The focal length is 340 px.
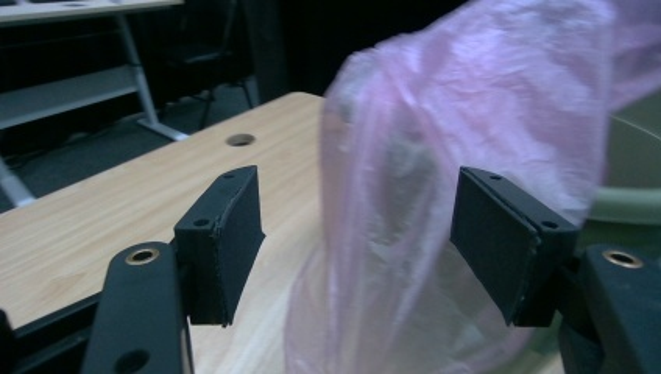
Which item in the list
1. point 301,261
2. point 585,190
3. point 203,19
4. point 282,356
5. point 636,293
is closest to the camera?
point 636,293

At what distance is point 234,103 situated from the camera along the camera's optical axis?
245.7 cm

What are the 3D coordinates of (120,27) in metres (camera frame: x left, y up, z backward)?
(1.124, 0.859, -1.798)

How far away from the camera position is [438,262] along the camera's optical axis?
0.132m

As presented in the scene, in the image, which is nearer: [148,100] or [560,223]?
[560,223]

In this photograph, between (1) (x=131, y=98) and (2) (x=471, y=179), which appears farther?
(1) (x=131, y=98)

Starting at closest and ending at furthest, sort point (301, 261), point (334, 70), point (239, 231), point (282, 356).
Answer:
point (239, 231), point (282, 356), point (301, 261), point (334, 70)

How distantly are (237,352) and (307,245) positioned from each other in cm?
13.3

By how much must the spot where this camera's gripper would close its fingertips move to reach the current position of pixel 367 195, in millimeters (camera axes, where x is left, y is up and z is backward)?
(-7, 4, -39)

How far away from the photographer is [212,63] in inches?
76.43

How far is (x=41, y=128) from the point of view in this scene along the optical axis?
1.878 m

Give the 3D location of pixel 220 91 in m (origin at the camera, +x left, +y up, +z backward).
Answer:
(0.869, 0.762, -2.670)

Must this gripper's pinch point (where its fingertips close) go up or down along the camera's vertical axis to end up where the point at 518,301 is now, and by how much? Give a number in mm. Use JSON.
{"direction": "down", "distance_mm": 18}

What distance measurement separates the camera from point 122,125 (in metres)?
2.161

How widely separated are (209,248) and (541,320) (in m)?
0.076

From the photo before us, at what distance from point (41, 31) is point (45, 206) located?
1.839 metres

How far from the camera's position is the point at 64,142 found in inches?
77.16

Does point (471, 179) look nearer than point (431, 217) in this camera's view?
Yes

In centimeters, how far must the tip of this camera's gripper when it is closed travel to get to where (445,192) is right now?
3.9

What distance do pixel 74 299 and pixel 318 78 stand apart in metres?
1.415

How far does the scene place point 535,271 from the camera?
0.072 meters

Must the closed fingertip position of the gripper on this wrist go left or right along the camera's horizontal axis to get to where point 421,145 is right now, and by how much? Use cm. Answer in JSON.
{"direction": "right", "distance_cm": 3.0}

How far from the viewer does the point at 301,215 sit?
418 mm

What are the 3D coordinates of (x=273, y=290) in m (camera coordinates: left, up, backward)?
(0.054, -0.099, -0.324)

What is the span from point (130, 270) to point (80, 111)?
8.164 feet

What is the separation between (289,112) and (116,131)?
189.7 centimetres

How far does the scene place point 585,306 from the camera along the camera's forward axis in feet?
0.211
